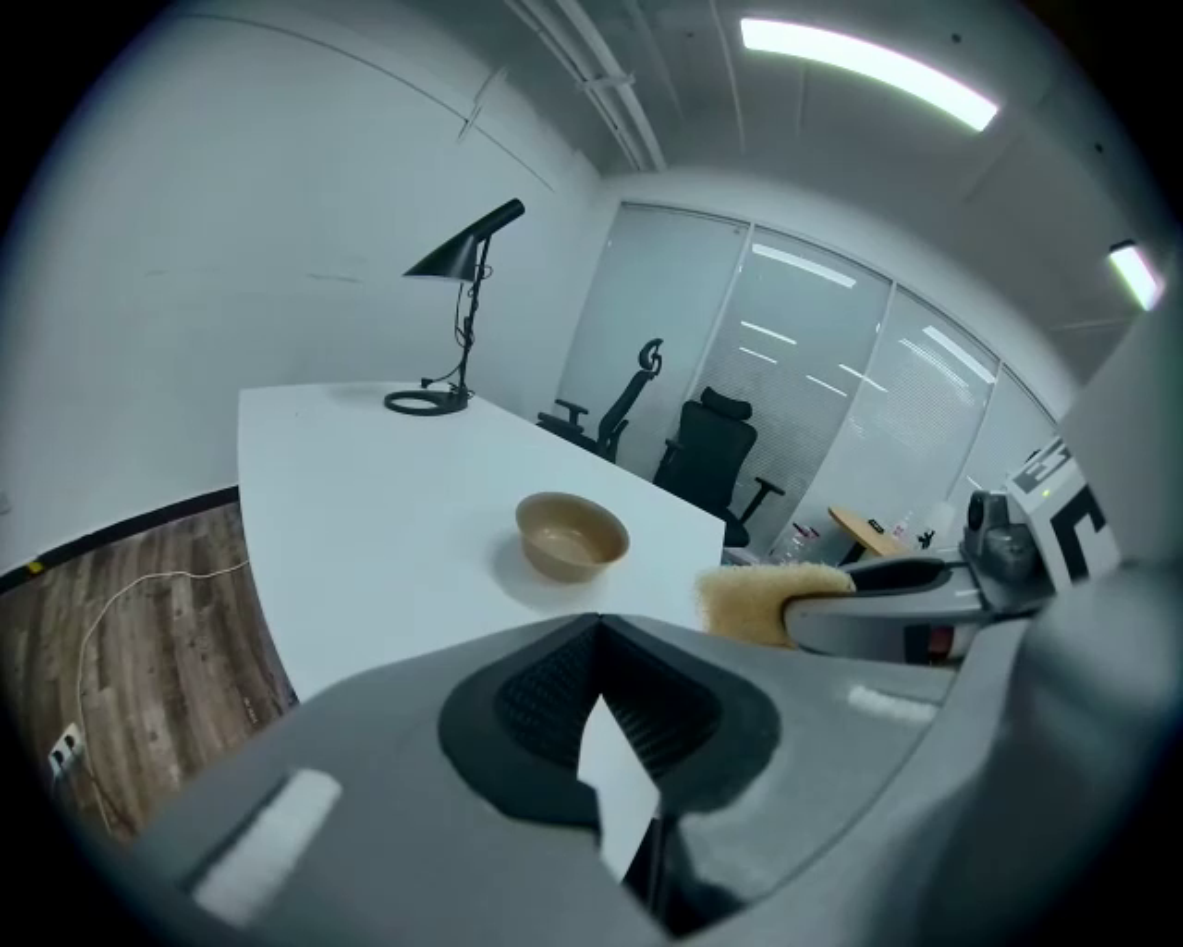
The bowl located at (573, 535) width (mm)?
about 108 millimetres
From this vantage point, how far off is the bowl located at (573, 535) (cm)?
about 30.3 centimetres
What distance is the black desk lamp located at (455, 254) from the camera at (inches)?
about 17.3 inches
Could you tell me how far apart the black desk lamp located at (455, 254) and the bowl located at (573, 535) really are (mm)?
about 591 millimetres
